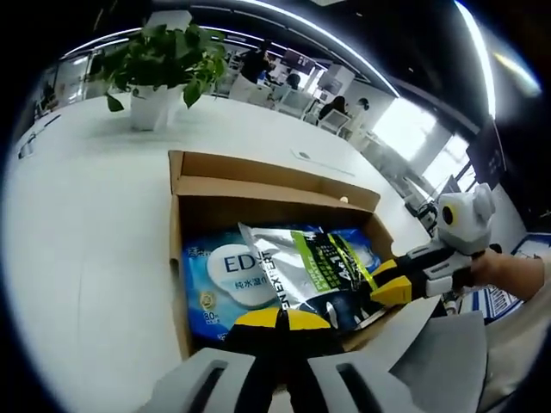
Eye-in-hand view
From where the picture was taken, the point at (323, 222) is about 0.246 meters away.
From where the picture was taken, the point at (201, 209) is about 0.156 meters away.
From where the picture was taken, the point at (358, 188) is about 0.326 meters away.
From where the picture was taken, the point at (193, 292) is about 0.140 meters away.
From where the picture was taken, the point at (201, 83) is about 0.288 meters away.
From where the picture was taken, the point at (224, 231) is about 0.187 meters away.
